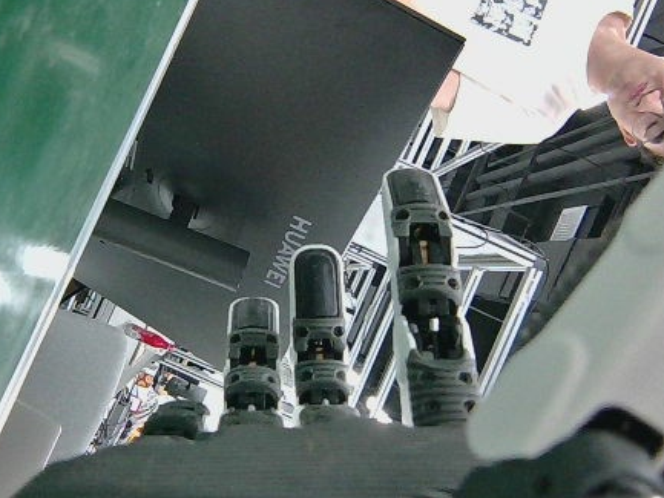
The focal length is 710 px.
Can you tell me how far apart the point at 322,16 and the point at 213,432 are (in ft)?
1.586

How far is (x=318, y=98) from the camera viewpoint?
0.578 metres

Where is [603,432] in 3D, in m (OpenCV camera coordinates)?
(0.027, 0.018, 0.073)

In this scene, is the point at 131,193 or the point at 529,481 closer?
the point at 529,481

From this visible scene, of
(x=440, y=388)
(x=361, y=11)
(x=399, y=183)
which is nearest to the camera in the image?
(x=440, y=388)

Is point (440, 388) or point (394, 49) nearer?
point (440, 388)

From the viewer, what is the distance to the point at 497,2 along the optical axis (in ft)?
4.538

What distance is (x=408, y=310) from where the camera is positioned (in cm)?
19.3

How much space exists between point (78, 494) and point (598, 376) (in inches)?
2.30

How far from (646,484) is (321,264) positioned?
176mm

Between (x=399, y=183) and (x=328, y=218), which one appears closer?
(x=399, y=183)

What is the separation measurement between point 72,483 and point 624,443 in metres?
0.060

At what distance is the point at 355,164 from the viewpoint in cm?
60.8

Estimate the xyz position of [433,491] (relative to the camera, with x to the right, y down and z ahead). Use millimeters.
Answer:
(11, 28, 82)

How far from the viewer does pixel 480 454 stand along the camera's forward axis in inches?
3.18

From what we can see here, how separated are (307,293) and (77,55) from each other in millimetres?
108

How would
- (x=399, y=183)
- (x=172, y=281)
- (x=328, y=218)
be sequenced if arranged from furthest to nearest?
(x=172, y=281) > (x=328, y=218) > (x=399, y=183)

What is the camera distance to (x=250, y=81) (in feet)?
1.938

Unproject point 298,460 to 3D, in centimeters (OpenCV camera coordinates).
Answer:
(-0.4, 2.6, 8.8)

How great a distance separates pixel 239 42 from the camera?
570 millimetres

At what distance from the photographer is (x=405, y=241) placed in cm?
19.8

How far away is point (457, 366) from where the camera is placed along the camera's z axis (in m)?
0.187
